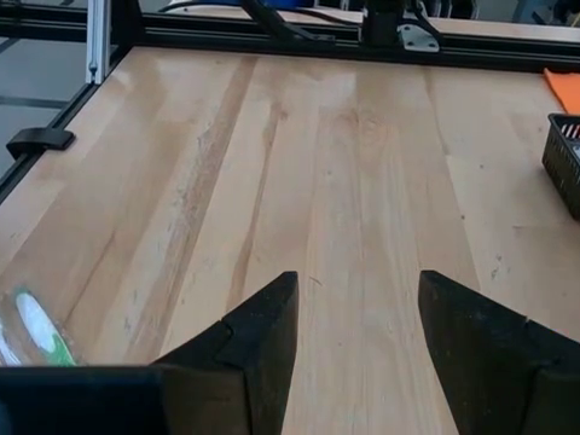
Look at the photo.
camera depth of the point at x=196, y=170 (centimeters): 40
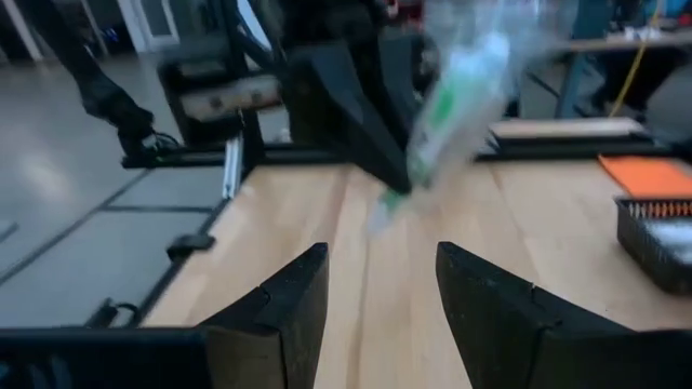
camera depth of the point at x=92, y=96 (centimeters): 60
